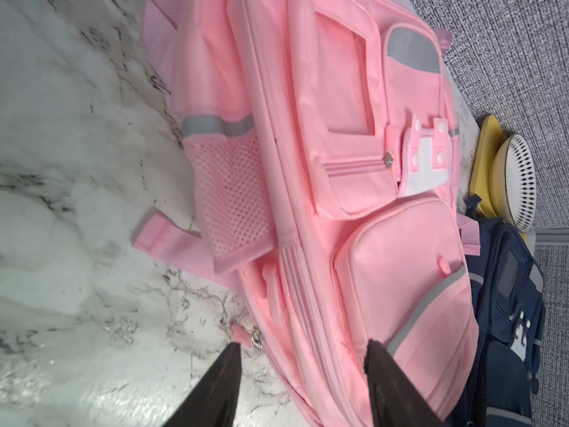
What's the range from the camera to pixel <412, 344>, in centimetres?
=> Roughly 19.0 cm
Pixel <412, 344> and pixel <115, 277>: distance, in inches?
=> Roughly 8.9 in
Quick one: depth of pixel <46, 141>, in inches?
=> Roughly 5.9 in
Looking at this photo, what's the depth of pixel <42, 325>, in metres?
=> Roughly 0.145 m
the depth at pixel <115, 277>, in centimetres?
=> Roughly 16.4 cm
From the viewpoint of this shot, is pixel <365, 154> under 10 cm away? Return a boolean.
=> False
